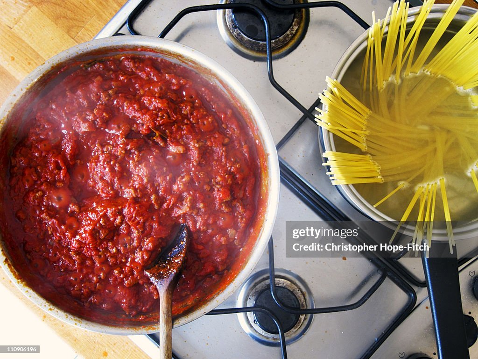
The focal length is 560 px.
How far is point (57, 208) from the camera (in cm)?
50.3
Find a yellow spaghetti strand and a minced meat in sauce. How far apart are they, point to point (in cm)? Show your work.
Yellow spaghetti strand: pixel (446, 213), depth ≈ 50.1 cm
Minced meat in sauce: pixel (132, 183), depth ≈ 50.2 cm
Difference across the image ≈ 28.2 cm
Depth difference = 50.2 - 50.1 = 0.1 cm
Straight-line distance = √(difference across the image² + depth difference²) = √(28.2² + 0.1²) = 28.2 cm
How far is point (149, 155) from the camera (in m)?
0.502
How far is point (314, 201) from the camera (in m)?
0.556
